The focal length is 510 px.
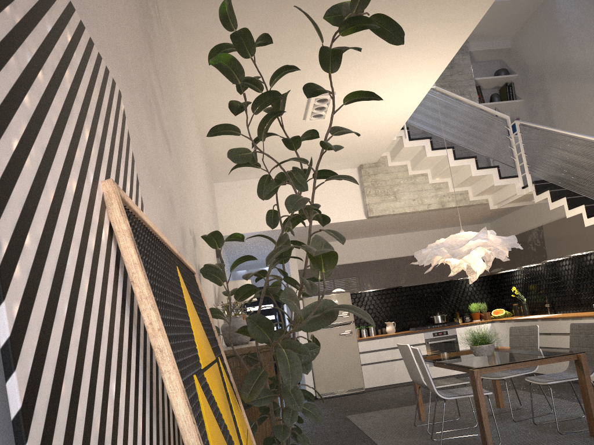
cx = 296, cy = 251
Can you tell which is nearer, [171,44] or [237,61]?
[237,61]

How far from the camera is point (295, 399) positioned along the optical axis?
2342mm

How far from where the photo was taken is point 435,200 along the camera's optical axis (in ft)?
25.7

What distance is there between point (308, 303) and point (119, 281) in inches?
310

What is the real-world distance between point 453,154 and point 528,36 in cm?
271

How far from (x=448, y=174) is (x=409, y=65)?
3.07 metres

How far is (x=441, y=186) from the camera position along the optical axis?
25.9 feet

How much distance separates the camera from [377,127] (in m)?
6.38

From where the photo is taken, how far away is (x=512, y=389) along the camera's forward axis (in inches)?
279

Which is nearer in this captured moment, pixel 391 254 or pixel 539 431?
pixel 539 431

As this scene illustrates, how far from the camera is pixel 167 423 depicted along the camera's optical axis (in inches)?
44.7

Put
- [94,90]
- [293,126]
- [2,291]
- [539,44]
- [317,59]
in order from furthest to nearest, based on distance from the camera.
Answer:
[539,44] > [293,126] > [317,59] > [94,90] > [2,291]

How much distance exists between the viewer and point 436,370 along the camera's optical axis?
8.89 m

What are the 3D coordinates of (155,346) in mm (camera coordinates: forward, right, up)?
(975, -269, -181)

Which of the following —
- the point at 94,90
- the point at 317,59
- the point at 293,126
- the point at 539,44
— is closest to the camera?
the point at 94,90

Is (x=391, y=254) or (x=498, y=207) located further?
(x=391, y=254)

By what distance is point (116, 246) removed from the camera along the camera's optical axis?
3.36 feet

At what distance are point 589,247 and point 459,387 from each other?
2774mm

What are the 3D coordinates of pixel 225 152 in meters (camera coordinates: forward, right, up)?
(6.52, -0.91, 1.25)

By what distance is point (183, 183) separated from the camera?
3.16 meters

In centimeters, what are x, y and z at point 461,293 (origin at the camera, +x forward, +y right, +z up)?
(976, 313, -81)

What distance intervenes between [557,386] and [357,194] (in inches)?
151

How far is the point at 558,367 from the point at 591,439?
10.7 feet
